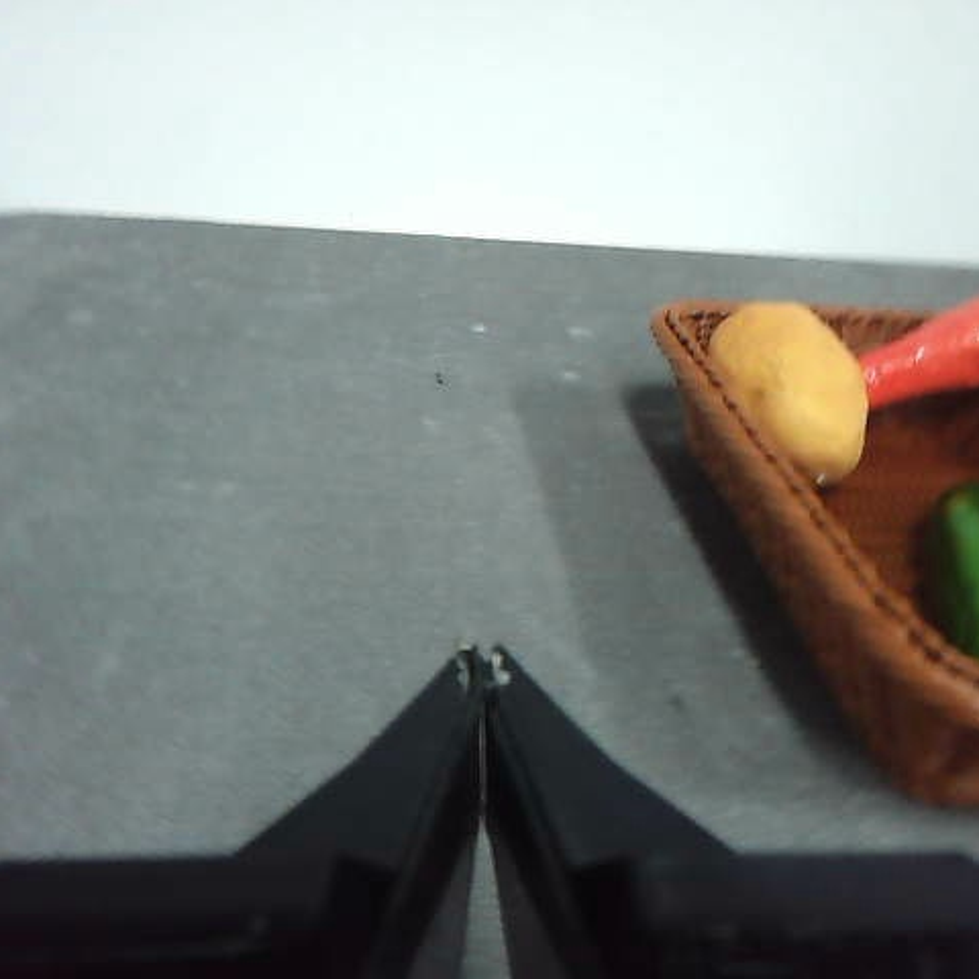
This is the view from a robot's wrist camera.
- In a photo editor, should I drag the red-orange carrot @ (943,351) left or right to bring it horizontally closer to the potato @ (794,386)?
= left
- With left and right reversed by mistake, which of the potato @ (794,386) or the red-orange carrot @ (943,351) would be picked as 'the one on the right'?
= the potato
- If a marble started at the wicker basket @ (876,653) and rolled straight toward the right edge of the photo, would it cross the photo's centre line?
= no
